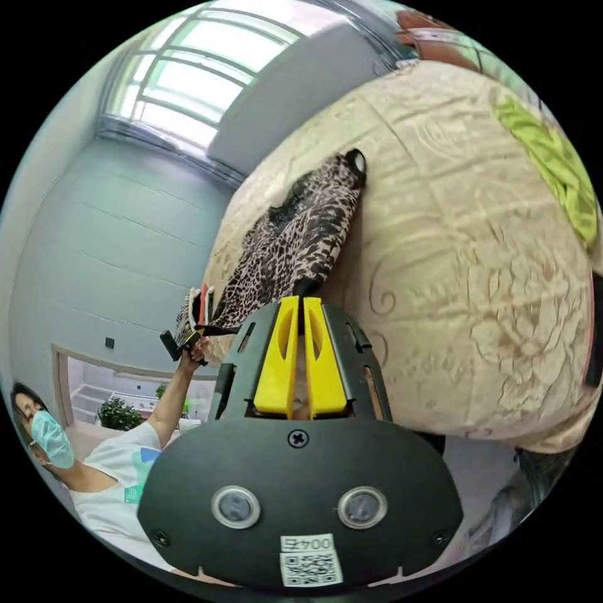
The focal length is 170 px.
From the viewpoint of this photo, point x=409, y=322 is 28.9 centimetres away.
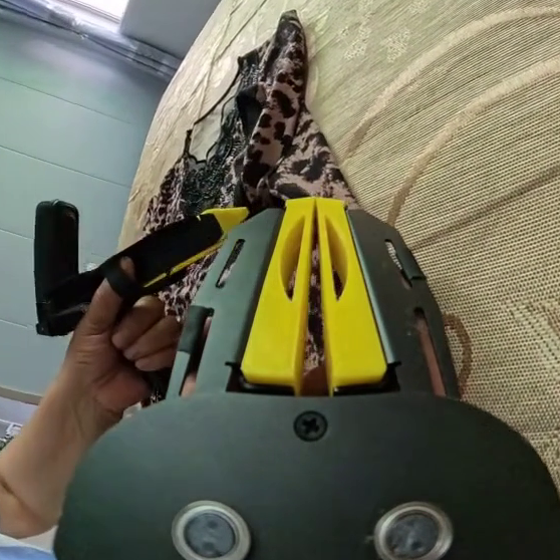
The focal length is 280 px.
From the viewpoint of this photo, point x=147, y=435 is 5.3 centimetres away.
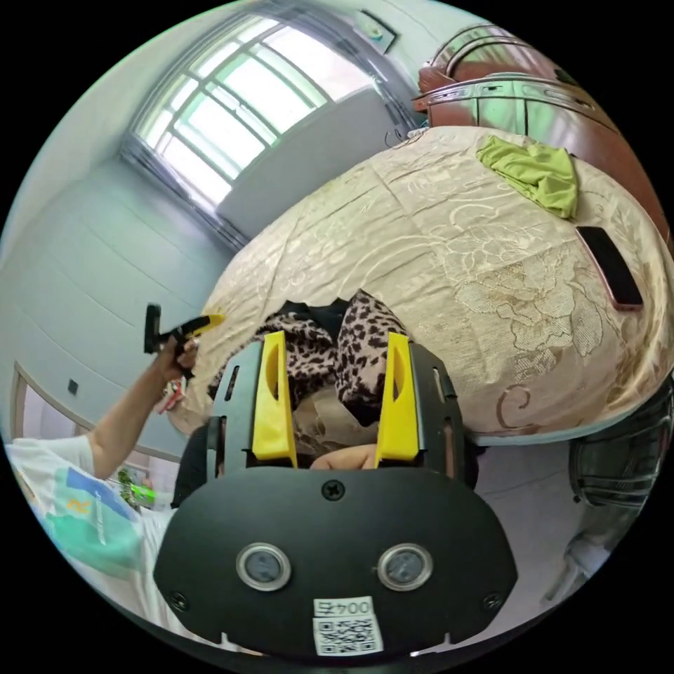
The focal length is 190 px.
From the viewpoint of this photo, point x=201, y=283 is 212.9 centimetres away.
